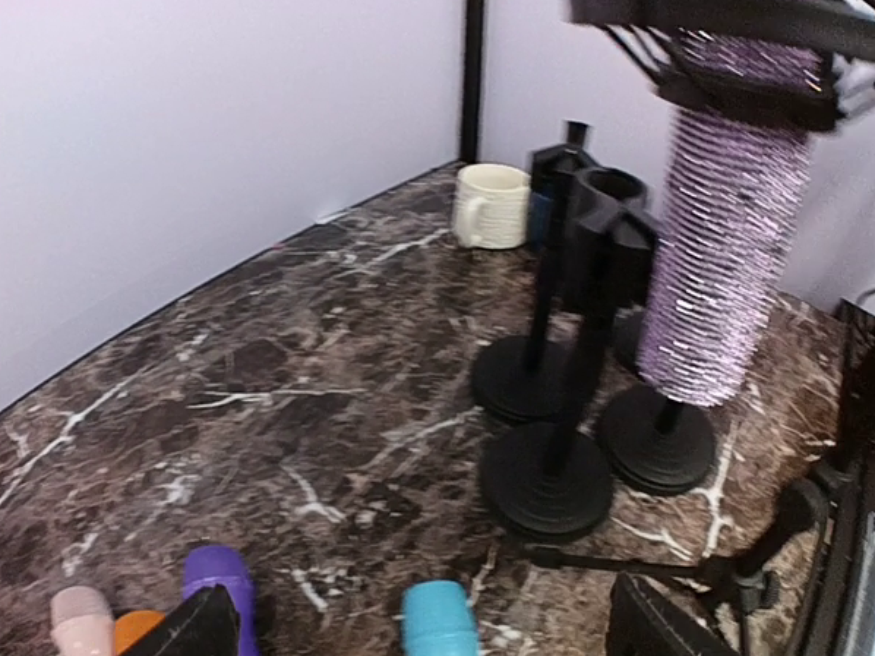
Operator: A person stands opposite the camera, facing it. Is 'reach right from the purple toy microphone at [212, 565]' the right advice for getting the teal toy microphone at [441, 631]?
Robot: No.
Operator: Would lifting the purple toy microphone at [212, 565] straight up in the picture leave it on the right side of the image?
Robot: No.
